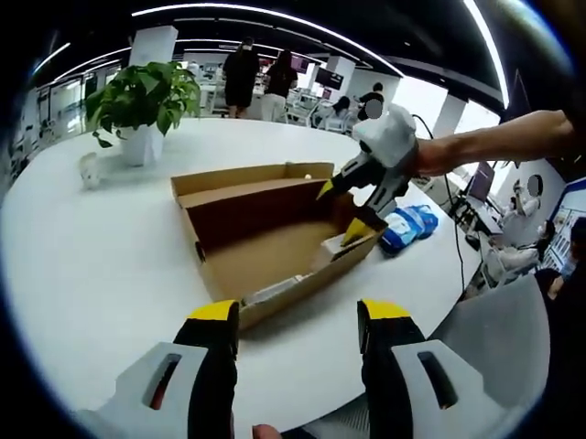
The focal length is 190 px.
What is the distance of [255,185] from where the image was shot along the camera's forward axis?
0.426 meters

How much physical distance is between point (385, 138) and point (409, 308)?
0.978 ft

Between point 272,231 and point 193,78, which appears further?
point 193,78

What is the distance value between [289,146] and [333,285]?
61.7 centimetres

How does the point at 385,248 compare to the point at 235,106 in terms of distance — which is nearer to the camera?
the point at 385,248

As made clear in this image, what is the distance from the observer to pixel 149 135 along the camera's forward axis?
363 mm

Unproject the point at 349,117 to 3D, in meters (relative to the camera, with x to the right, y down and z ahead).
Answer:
(0.949, -1.948, 3.300)

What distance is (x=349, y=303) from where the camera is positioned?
0.279 metres

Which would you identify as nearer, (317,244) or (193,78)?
(317,244)

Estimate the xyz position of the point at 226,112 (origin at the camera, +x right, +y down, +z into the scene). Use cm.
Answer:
(-116.4, -168.1, 257.3)

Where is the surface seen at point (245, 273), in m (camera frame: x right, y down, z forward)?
(-0.081, 0.082, 0.272)

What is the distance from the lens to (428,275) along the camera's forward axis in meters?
0.372

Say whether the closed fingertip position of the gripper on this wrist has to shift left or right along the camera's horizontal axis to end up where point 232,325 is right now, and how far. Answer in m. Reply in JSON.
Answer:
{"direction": "left", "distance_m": 0.031}

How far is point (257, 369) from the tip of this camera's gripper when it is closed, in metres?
0.144

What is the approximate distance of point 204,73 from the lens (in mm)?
3706

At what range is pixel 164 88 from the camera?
11.78 inches

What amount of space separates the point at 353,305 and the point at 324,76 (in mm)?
4102

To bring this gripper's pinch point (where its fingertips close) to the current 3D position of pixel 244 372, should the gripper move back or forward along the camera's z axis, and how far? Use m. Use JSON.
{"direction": "forward", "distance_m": 0.040}

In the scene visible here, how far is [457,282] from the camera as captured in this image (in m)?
0.377

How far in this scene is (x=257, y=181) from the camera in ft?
1.472

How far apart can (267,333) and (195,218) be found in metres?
0.180

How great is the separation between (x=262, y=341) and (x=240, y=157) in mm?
517

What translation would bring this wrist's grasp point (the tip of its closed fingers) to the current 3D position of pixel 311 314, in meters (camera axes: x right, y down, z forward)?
(0.019, 0.086, 0.127)

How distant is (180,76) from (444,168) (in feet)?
2.125

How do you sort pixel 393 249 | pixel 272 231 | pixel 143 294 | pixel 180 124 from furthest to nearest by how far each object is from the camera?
pixel 180 124
pixel 393 249
pixel 272 231
pixel 143 294

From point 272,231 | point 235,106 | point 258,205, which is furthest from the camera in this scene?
point 235,106

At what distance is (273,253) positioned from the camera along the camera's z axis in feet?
1.037
